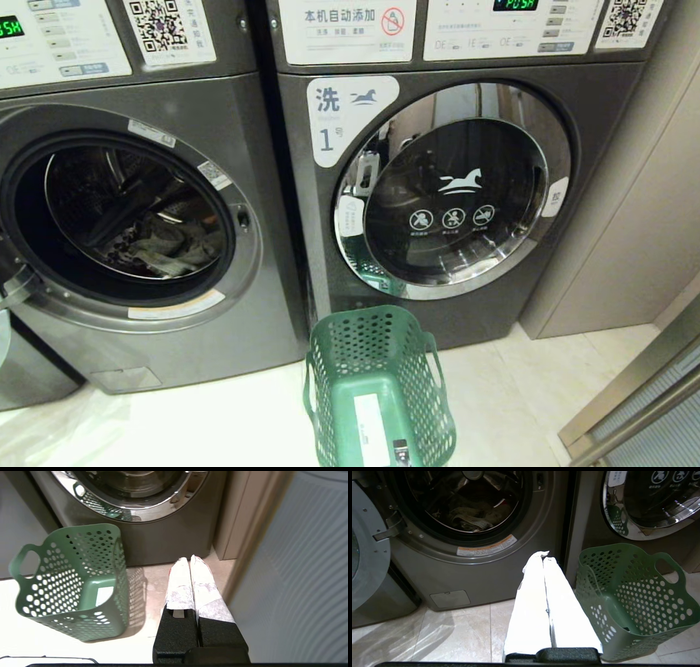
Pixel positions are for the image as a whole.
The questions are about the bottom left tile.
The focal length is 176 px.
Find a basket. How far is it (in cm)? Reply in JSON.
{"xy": [73, 580], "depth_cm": 78.5}
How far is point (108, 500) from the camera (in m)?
0.64
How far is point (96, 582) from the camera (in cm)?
89.1
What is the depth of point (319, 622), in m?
0.30
